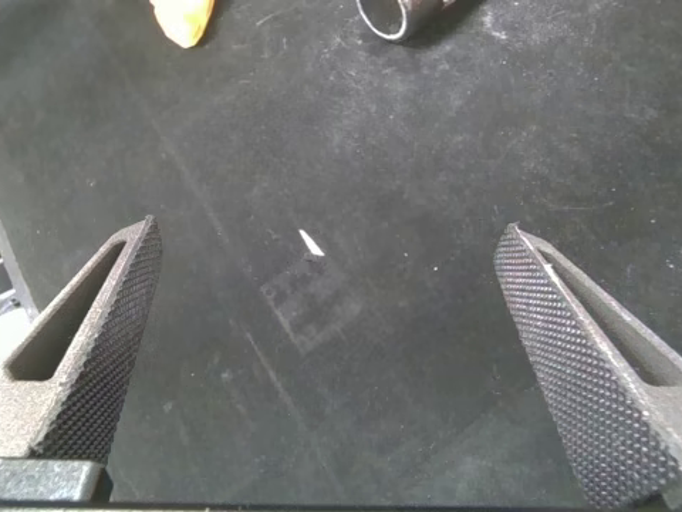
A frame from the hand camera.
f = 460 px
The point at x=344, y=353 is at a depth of 260 mm.
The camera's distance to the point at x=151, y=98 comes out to 348 mm.
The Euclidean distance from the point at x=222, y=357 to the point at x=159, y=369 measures 45 mm.
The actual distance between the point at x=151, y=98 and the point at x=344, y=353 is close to 248 mm.
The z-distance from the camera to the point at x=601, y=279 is 241 mm.
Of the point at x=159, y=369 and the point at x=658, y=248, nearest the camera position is the point at x=658, y=248.
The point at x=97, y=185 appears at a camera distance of 338 mm.
